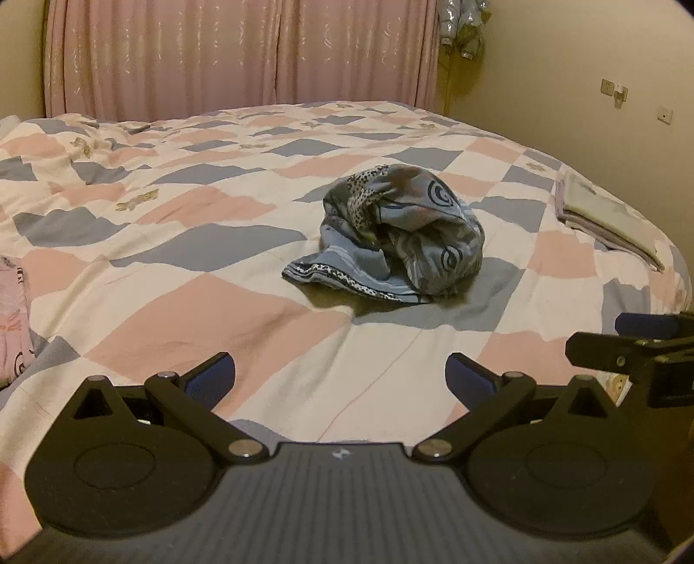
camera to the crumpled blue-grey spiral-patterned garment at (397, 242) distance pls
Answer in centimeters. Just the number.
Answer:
31.6
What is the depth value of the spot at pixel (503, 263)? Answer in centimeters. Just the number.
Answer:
34.5
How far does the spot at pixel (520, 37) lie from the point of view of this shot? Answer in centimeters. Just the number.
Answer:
157.6
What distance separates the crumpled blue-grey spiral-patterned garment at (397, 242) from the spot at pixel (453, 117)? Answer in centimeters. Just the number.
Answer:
265.9
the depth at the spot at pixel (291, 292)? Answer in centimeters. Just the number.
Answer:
28.6
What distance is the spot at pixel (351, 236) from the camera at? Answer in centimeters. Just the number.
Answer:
33.3
